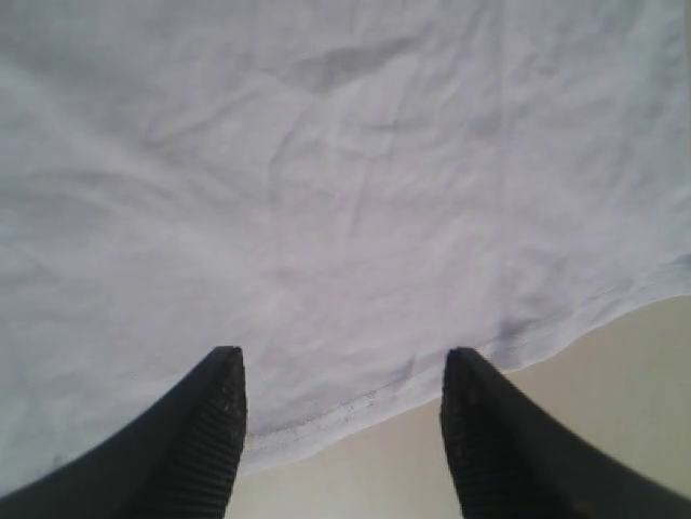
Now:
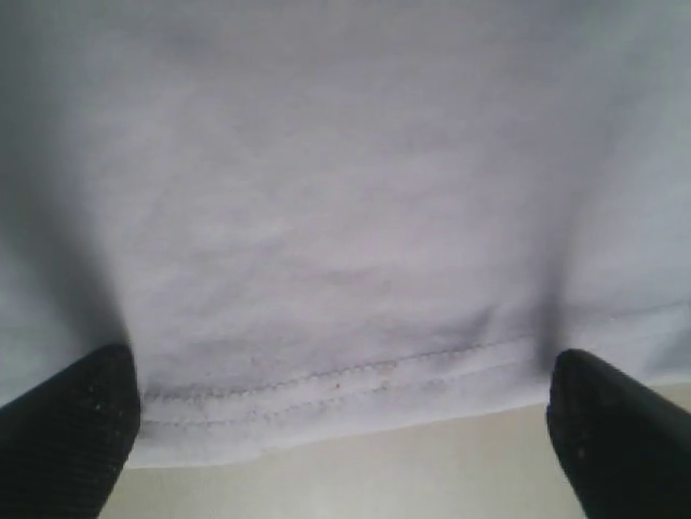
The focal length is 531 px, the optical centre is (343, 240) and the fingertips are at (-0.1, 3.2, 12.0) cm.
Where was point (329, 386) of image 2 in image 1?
[348, 408]
